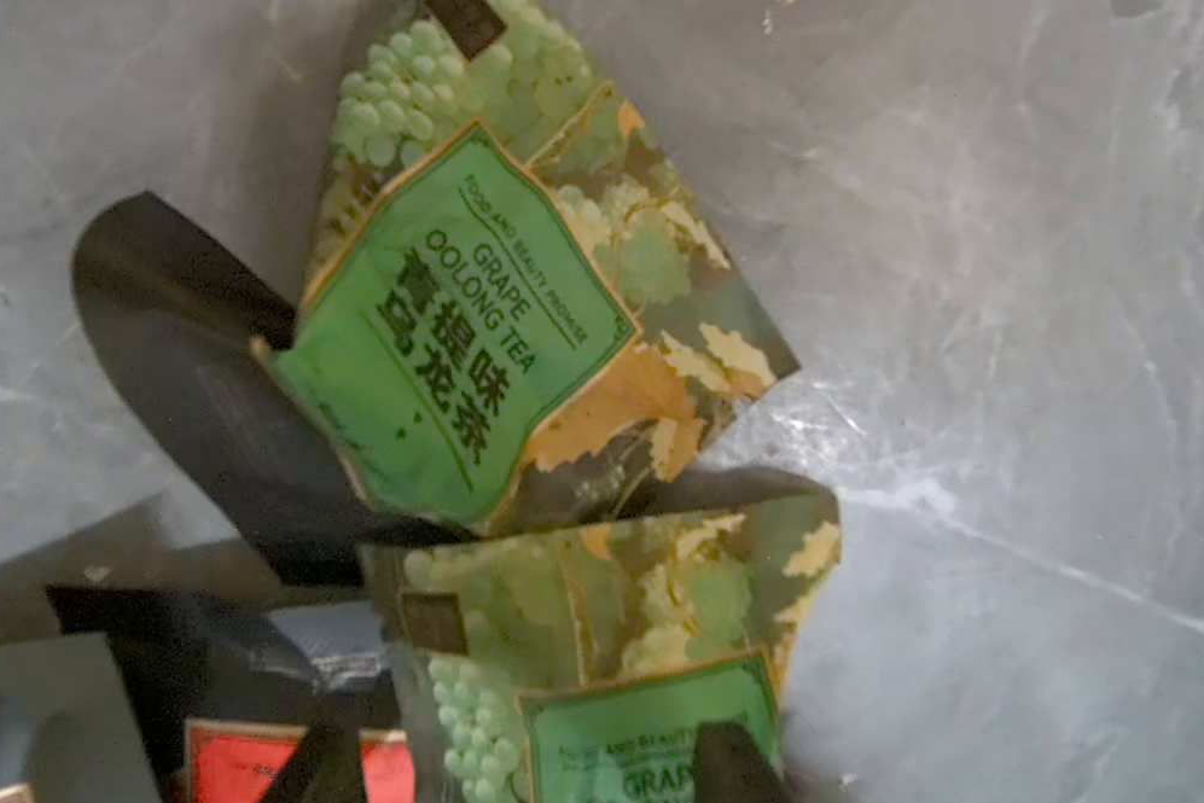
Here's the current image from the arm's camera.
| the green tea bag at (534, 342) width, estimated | 0.057 metres |
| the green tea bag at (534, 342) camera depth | 0.107 metres |
